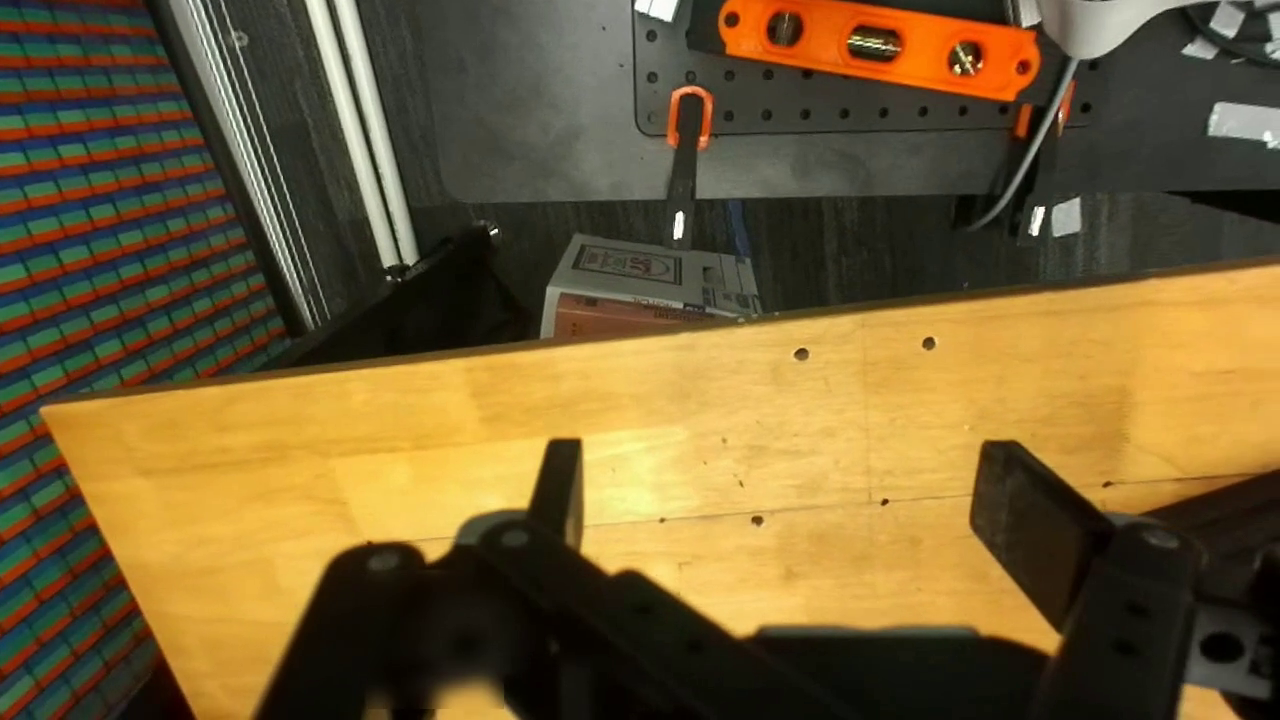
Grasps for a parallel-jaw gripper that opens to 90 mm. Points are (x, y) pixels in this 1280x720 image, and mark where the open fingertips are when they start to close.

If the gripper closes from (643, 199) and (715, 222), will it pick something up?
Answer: Yes

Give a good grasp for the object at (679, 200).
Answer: [[657, 162], [712, 166]]

